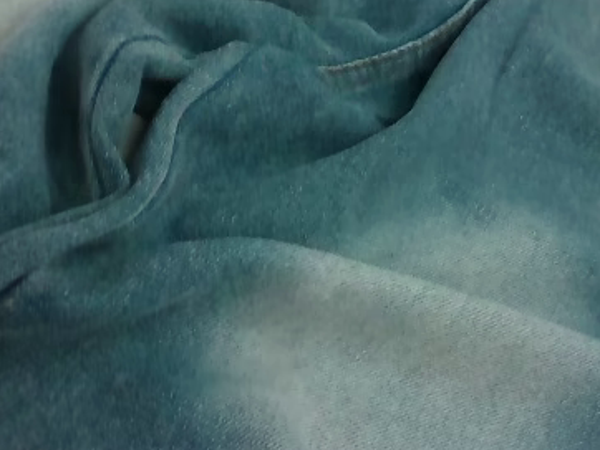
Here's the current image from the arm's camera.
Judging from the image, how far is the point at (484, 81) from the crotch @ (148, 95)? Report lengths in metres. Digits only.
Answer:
0.135
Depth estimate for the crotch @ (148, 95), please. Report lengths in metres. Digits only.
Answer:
0.262
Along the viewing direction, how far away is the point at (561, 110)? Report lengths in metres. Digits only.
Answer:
0.362
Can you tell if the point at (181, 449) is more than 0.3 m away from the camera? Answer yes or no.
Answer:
no
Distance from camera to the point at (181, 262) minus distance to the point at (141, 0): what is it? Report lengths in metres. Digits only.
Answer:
-0.051
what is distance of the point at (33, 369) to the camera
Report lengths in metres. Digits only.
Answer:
0.211
